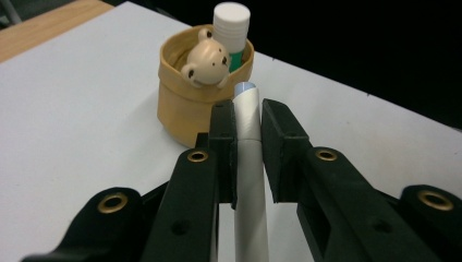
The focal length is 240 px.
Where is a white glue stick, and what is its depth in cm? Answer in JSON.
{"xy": [231, 25], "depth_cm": 15.9}
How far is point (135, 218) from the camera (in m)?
0.060
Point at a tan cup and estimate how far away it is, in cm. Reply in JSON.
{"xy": [185, 103], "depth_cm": 17.5}
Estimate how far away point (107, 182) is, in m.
0.190
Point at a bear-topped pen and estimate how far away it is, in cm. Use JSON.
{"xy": [205, 62], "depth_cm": 14.2}
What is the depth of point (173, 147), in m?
0.215
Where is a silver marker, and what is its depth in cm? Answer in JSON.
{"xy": [250, 180], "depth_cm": 9.2}
